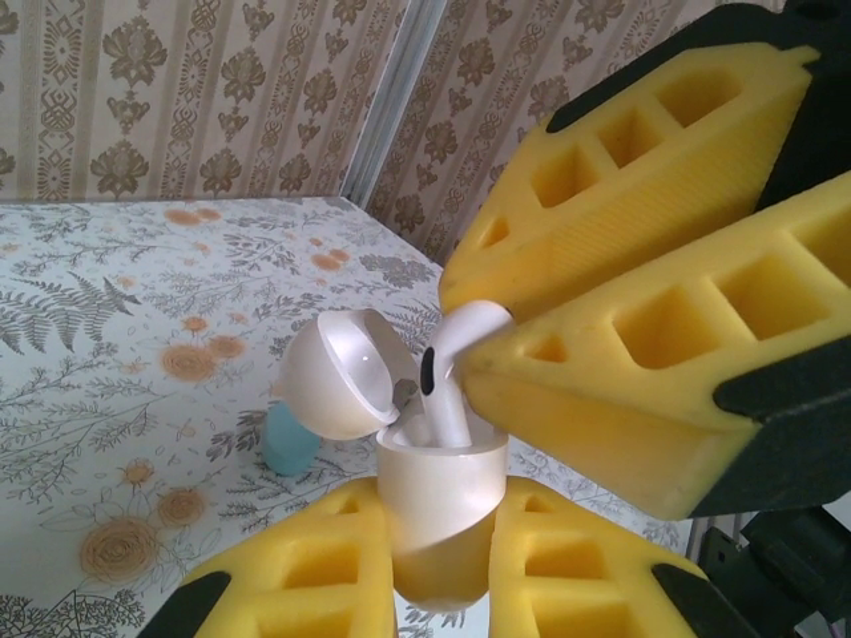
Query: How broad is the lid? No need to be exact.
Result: 2cm
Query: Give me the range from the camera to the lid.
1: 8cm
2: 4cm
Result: 1: 8cm
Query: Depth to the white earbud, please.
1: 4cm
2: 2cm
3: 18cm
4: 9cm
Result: 4: 9cm
